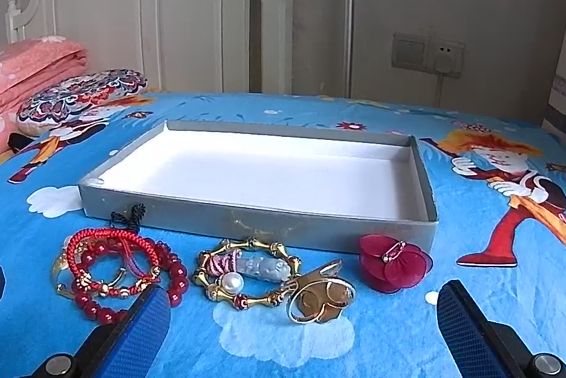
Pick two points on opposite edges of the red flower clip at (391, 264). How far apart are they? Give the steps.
True size ≈ 4.7 cm
Edges: (359, 264), (432, 264)
Apparent size = 432 − 359 = 73 px
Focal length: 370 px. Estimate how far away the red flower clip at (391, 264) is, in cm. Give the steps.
Depth = focal length × true size ÷ apparent size = 370 × 4.7 ÷ 73 = 23.8 cm
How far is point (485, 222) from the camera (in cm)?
30.5
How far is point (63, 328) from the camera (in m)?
0.19
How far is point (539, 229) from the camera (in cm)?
29.3
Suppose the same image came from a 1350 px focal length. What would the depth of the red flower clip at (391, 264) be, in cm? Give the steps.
Depth = focal length × true size ÷ apparent size = 1350 × 4.7 ÷ 73 = 86.9 cm
